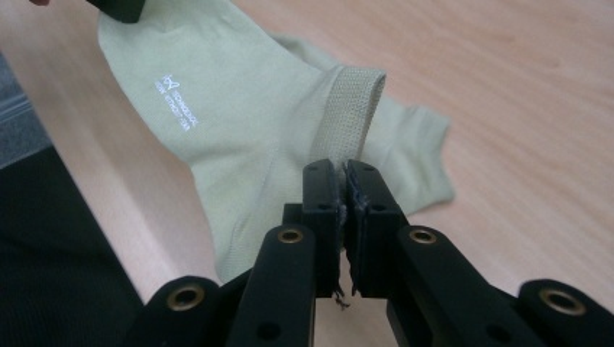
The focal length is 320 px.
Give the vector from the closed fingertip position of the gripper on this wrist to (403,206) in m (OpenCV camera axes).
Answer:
(0.054, 0.015, 0.093)

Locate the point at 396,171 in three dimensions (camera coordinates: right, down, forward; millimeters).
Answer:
(62, -1, 218)

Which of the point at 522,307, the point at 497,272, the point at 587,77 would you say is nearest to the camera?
the point at 522,307

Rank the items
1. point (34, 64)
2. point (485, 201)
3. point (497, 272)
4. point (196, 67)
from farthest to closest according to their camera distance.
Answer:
point (34, 64), point (485, 201), point (497, 272), point (196, 67)

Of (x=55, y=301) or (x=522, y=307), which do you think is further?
(x=55, y=301)

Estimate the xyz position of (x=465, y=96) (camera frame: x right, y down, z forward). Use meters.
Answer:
(0.126, -0.061, 0.249)

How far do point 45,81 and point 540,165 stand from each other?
39.5 centimetres

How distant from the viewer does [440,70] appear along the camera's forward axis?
263mm

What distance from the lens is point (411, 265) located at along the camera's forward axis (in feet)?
0.206

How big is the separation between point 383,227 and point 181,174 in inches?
7.10

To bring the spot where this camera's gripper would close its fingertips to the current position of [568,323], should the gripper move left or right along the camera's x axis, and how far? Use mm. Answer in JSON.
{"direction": "right", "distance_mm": 34}

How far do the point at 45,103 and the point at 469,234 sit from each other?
334 millimetres

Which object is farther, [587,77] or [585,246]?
[587,77]

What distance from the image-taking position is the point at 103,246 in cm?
24.0

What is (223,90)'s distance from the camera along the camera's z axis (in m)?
0.150

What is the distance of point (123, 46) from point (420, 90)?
0.209 m

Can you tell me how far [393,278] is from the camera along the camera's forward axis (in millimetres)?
75

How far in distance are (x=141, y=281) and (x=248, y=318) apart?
0.549ft

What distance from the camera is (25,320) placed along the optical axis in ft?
0.692

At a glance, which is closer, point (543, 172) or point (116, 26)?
point (116, 26)

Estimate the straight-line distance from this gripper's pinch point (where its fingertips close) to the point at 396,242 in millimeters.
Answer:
44

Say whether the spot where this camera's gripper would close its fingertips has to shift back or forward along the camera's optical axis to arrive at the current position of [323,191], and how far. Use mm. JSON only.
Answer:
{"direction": "back", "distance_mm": 31}

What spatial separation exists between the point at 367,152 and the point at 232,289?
0.581 ft

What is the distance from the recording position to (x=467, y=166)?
0.218m

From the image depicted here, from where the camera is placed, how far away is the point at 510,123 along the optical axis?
9.27 inches

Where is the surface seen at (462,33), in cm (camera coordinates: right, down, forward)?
(14.2, -12.7, 28.4)

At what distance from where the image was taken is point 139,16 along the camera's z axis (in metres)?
0.175
